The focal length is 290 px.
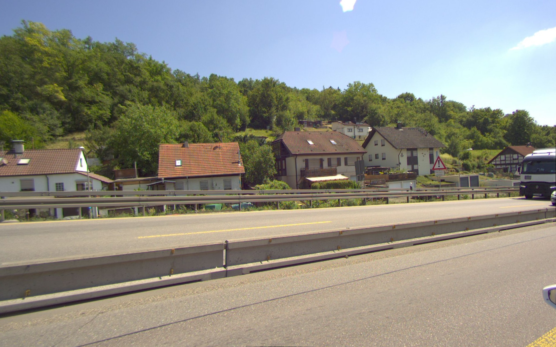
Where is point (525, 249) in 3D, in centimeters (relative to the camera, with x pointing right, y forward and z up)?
(513, 596, -150)

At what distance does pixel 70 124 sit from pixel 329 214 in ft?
213

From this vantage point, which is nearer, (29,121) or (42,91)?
(29,121)

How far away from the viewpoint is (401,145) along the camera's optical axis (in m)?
55.6

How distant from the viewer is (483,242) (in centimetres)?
662

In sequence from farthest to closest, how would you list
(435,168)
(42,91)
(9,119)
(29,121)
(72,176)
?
(42,91)
(29,121)
(9,119)
(72,176)
(435,168)

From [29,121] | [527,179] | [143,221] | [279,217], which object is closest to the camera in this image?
[143,221]

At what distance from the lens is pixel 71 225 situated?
26.2 feet

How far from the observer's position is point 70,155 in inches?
1343

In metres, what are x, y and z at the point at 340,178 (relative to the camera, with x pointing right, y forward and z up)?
(8.31, 39.52, -0.40)

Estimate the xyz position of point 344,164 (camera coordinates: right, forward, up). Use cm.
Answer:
(978, 4354, 171)

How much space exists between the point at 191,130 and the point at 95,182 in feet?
56.5

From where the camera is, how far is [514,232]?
802 cm

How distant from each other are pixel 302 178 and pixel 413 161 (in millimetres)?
30361

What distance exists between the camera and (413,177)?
4785 centimetres

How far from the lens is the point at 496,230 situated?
8048mm

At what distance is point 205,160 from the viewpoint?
3785cm

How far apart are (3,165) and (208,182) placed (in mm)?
21700

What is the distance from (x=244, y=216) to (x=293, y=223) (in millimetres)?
2163

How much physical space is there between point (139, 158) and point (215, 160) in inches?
487

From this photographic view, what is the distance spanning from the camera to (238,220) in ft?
30.6

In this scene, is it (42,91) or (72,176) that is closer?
(72,176)

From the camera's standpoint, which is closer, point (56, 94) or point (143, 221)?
point (143, 221)
